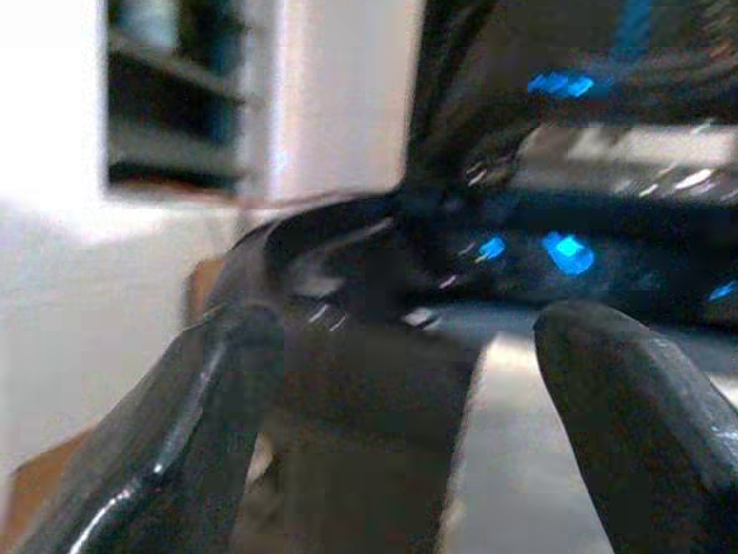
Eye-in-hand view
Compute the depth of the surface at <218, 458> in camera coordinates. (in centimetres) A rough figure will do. approx. 7 cm
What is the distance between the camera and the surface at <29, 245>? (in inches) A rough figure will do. approx. 23 in
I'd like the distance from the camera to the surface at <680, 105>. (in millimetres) approx. 527 mm
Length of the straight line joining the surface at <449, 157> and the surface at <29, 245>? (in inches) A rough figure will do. approx. 20 in
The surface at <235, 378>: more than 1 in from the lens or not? yes
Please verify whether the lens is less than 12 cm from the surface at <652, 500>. yes
